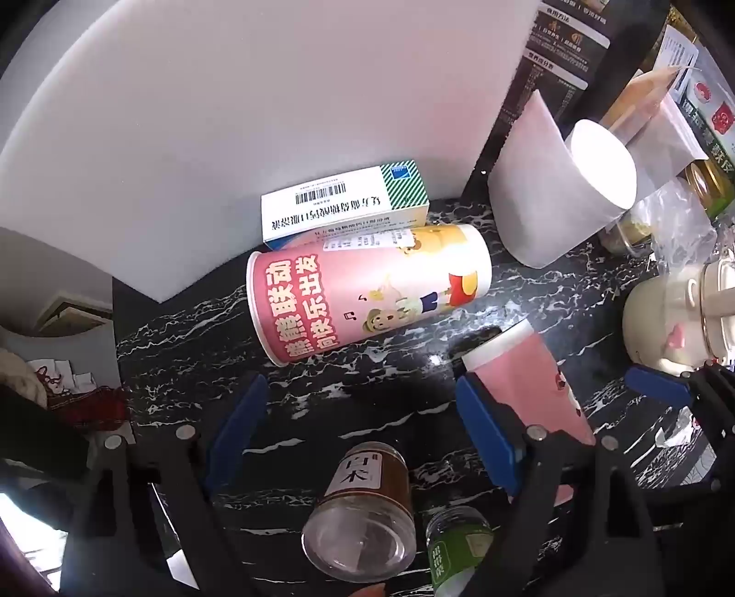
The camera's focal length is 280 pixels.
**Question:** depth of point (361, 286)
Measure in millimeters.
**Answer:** I'd say 177 mm.

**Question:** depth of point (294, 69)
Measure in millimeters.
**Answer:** I'd say 99 mm.

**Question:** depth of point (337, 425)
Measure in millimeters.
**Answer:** I'd say 232 mm.

